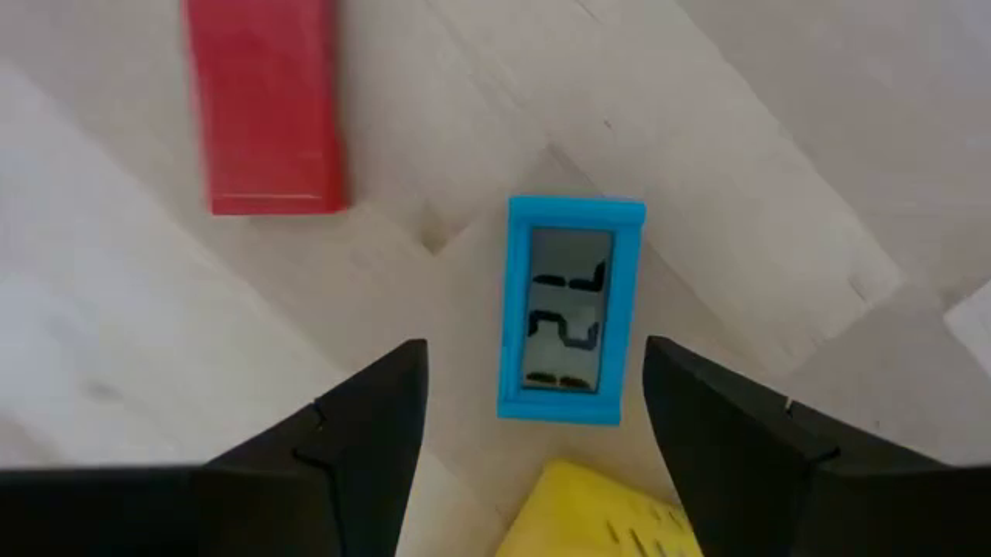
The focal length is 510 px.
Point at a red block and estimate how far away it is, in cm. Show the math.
Pixel: (265, 105)
Edges: (198, 111), (337, 101)
Size in pixels = √((337 − 198)² + (111 − 101)²) = 139 px
True size ≈ 3.5 cm
Distance from the camera = focal length × true size ÷ size in pixels = 510 × 3.5 ÷ 139 = 12.8 cm
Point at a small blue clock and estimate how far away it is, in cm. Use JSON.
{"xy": [569, 307], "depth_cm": 13.7}
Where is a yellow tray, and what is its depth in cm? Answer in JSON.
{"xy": [613, 519], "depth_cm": 12.8}
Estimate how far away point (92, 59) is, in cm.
14.0
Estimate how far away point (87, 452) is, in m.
0.169
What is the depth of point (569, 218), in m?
0.130
